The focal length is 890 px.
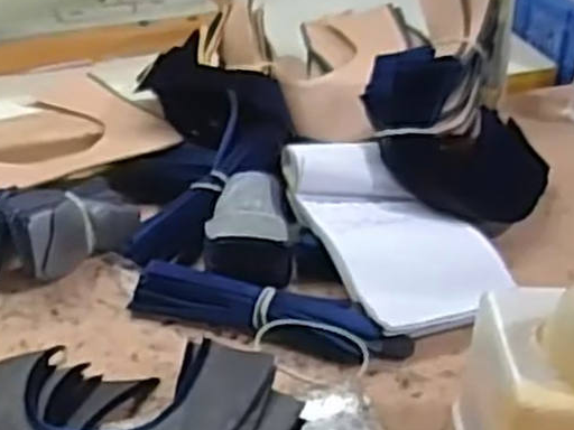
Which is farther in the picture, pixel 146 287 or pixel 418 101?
pixel 418 101

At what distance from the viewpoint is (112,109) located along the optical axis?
3.174 ft

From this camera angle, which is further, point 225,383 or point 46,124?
point 46,124

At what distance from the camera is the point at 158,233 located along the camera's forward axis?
2.566 ft

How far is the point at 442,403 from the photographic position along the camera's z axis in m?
0.665

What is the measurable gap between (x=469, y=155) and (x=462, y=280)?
0.195m

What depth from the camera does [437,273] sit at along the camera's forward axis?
735 millimetres

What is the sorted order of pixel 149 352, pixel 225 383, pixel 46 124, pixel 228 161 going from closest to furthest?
pixel 225 383, pixel 149 352, pixel 228 161, pixel 46 124

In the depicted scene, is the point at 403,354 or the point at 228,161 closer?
the point at 403,354

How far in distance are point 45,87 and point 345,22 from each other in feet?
1.148

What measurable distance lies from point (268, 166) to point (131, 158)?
0.469 ft

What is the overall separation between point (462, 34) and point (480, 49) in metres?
0.026

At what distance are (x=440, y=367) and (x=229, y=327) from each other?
165 mm

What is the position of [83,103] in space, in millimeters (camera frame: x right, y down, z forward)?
(-228, -125, 980)

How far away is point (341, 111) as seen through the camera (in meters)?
0.881

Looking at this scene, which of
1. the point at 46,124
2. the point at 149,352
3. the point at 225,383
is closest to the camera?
the point at 225,383

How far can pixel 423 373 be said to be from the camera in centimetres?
69.3

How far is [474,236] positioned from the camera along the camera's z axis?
775 mm

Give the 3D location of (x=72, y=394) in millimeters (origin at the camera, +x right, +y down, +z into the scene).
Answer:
(-157, 132, 639)

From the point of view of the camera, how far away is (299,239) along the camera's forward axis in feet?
2.619

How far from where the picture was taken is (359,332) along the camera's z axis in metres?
0.701

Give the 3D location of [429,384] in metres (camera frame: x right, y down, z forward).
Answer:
(0.105, 0.126, 0.682)

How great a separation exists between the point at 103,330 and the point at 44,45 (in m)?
0.502
